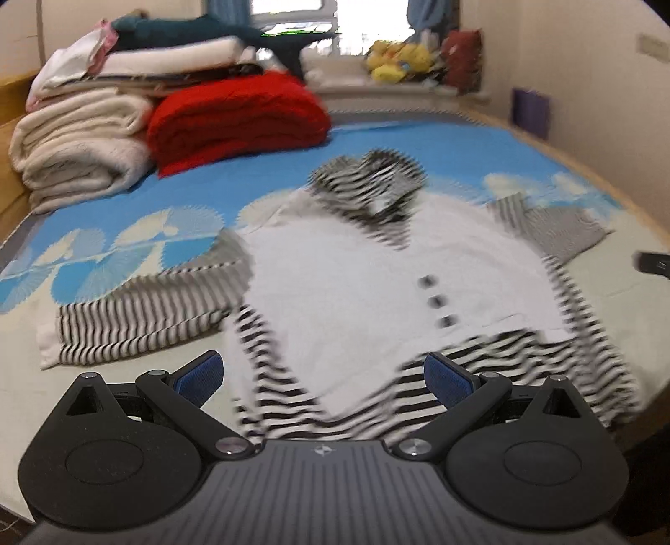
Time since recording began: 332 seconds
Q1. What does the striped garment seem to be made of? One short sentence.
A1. It seems to be made of soft fabric.

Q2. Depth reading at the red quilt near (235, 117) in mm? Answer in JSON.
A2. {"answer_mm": 843}

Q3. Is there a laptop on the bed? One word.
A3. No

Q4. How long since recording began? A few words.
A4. 332 seconds

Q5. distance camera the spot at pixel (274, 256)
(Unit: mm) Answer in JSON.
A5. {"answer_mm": 489}

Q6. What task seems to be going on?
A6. folding a shirt

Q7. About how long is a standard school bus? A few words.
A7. about 12 metres

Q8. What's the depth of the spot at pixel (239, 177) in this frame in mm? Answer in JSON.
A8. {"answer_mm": 812}

